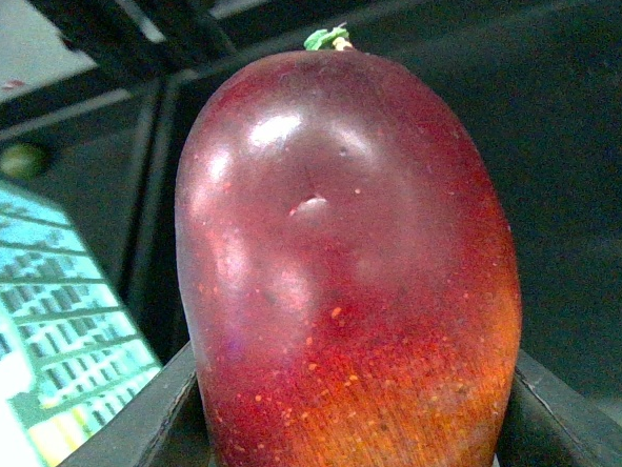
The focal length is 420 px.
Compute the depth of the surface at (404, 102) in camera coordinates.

Approximately 72 mm

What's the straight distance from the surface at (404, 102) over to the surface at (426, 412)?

Approximately 51 mm

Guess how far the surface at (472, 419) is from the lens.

Approximately 67 mm

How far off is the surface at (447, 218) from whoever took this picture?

Approximately 65 mm

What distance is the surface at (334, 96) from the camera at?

Approximately 69 mm

